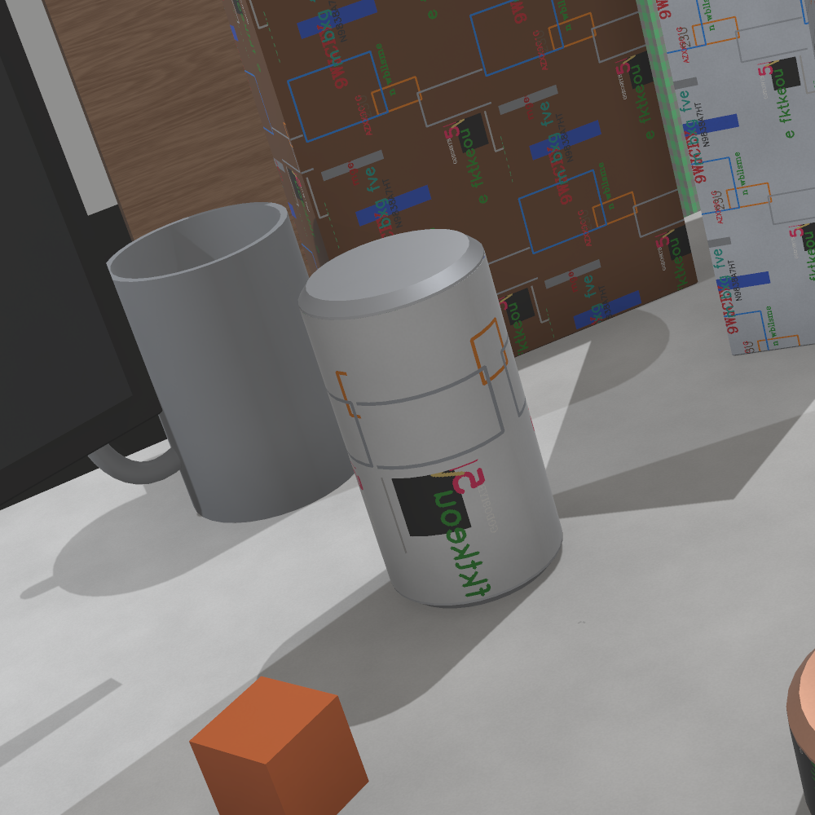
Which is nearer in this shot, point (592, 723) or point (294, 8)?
point (592, 723)

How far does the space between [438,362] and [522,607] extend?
95 millimetres

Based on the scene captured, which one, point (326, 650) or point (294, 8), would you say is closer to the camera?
point (326, 650)

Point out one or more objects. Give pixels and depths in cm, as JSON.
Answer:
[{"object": "can", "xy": [433, 416], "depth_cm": 52.7}]

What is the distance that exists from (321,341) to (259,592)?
0.426 ft

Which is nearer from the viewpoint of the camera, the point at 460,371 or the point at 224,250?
the point at 460,371

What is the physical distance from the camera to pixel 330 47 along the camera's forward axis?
2.211ft

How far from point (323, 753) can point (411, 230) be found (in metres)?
0.302

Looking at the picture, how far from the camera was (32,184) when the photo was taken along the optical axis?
1.726 ft

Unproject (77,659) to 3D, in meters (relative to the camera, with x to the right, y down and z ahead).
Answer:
(-0.126, 0.097, 0.608)

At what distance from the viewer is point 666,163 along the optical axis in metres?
0.741

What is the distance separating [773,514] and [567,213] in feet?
0.727

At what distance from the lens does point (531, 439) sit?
0.557 m

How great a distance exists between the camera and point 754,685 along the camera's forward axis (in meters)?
0.478

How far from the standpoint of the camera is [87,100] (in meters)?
2.426

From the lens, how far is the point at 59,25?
2379 millimetres

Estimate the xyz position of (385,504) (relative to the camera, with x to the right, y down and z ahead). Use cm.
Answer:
(-0.8, 3.4, 55.1)

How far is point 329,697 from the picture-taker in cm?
47.6
